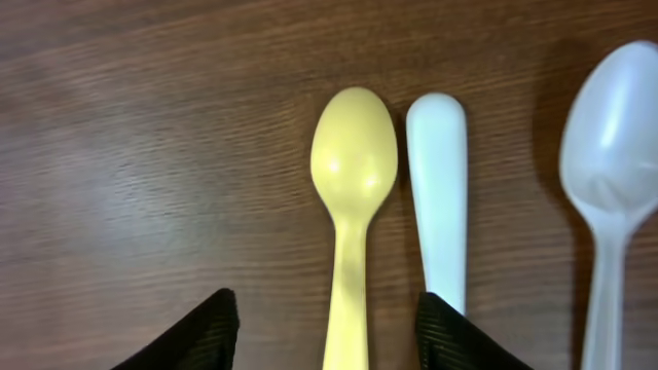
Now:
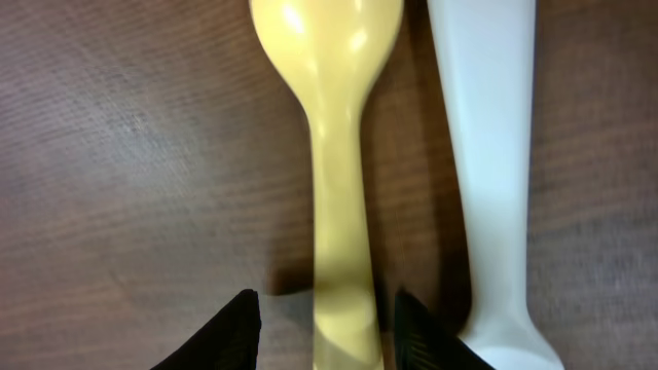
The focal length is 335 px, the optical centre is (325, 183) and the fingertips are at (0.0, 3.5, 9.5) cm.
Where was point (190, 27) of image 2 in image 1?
[266, 160]
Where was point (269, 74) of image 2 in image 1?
[312, 193]
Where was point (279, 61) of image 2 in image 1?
[319, 184]
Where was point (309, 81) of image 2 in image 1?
[337, 198]
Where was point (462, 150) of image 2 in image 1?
[425, 247]
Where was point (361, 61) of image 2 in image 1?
[372, 192]
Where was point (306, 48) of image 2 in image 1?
[337, 179]
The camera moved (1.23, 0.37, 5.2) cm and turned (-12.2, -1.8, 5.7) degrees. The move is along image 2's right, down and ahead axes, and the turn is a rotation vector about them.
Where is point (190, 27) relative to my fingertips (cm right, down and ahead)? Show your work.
In image 1: (266, 160)
Lens distortion: small
Corrected for the turn = (266, 160) rotated by (12.2, 1.8, -5.7) degrees = (269, 92)
Parallax in x = 269 − 190 = 79 px
Pixels from centre = 269 − 325 = -56 px
Depth = (focal length × move right − pixels from centre × move ahead) / parallax = (335 × 1.23 − (-56) × 5.2) / 79 = (412.05 − (-291.2)) / 79 = 703.25 / 79 = 8.9 cm
Right of the camera = (x − centre x) × depth / focal length = (190 − 325) × 8.9 / 335 = -3.6 cm
Down from the camera = (y − centre y) × depth / focal length = (27 − 183) × 8.9 / 335 = -4.1 cm
From the fingertips = (right, down, depth) − fingertips = (-3.6, -4.1, 8.9) − (0.0, 3.5, 9.5) = (-3.6, -7.6, -0.6) cm
If I closed now, would that point be between the fingertips? no
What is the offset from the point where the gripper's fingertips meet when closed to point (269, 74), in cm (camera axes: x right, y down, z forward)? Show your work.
In image 1: (312, 193)
Lens distortion: small
Corrected for the turn = (312, 193) rotated by (12.2, 1.8, -5.7) degrees = (320, 122)
Parallax in x = 320 − 269 = 51 px
Pixels from centre = 320 − 325 = -5 px
Depth = (focal length × move right − pixels from centre × move ahead) / parallax = (335 × 1.23 − (-5) × 5.2) / 51 = (412.05 − (-26)) / 51 = 438.05 / 51 = 8.6 cm
Right of the camera = (x − centre x) × depth / focal length = (269 − 325) × 8.6 / 335 = -1.4 cm
Down from the camera = (y − centre y) × depth / focal length = (74 − 183) × 8.6 / 335 = -2.8 cm
From the fingertips = (right, down, depth) − fingertips = (-1.4, -2.8, 8.6) − (0.0, 3.5, 9.5) = (-1.4, -6.3, -0.9) cm
If I closed now, would that point be between the fingertips? no
